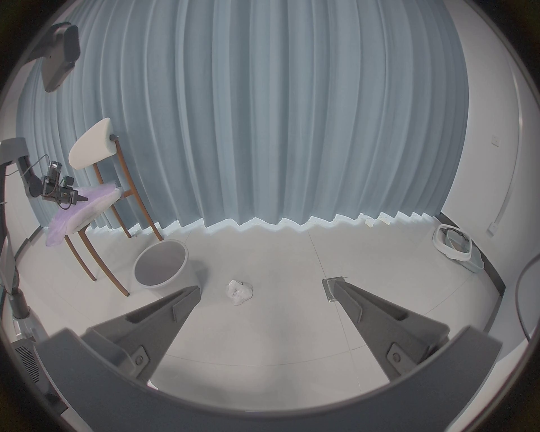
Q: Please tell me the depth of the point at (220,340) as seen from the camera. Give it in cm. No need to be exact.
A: 41 centimetres
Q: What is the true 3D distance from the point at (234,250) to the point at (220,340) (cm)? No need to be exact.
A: 45 centimetres
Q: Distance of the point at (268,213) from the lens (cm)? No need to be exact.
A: 92 centimetres
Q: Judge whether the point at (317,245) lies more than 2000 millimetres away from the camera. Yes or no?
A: No
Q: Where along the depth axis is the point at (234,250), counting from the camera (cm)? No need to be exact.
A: 79 centimetres
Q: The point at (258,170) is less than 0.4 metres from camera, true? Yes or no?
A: No
